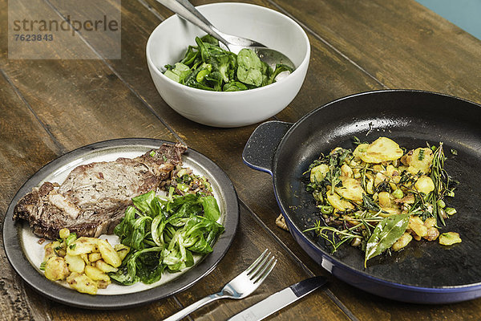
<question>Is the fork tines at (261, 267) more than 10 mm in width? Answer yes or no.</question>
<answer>Yes</answer>
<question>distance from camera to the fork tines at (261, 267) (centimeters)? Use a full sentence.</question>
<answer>The fork tines at (261, 267) sits 86.4 cm from the camera.</answer>
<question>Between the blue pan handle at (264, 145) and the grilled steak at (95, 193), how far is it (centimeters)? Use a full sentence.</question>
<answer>distance from the grilled steak at (95, 193) to the blue pan handle at (264, 145) is roughly 20.1 cm</answer>
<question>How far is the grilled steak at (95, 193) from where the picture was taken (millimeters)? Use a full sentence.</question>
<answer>The grilled steak at (95, 193) has a depth from the camera of 884 mm.</answer>
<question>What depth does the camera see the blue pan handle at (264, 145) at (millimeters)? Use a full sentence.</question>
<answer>The blue pan handle at (264, 145) has a depth from the camera of 924 mm.</answer>
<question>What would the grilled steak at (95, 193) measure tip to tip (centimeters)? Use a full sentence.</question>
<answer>The longest side of the grilled steak at (95, 193) is approximately 20.5 cm.</answer>
